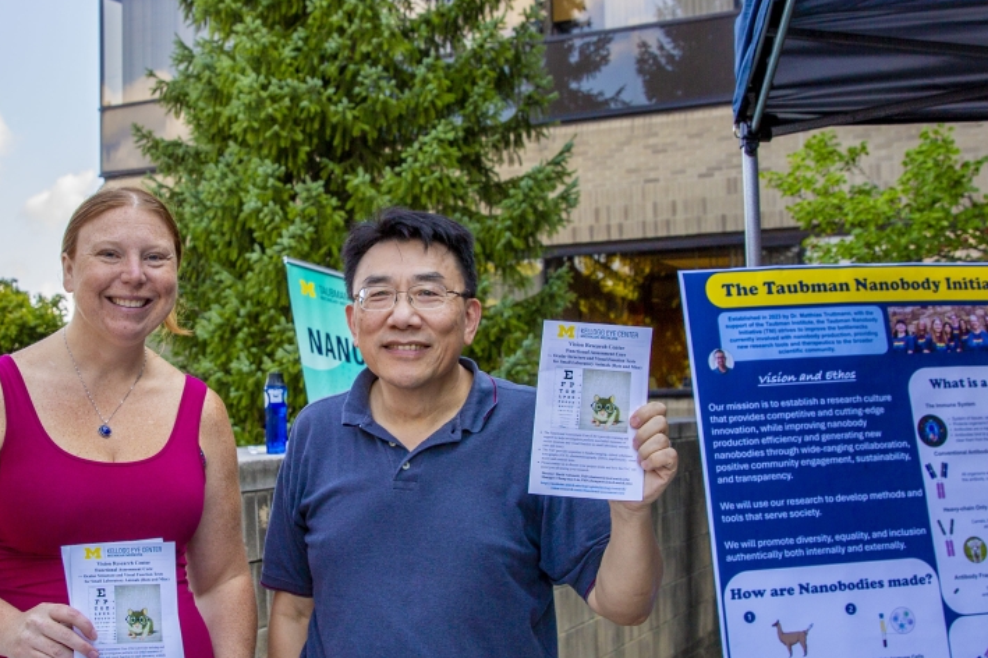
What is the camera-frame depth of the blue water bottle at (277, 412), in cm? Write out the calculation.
Edge pixels: (275, 371), (275, 454)
Physical span parallel to the image plane ≈ 34.2 cm
Span in pixels = 454 − 371 = 83 px
Focal length ≈ 1130 px
Distance from the camera = focal length × physical span ÷ span in pixels = 1130 × 34.2 ÷ 83 = 465.6 cm
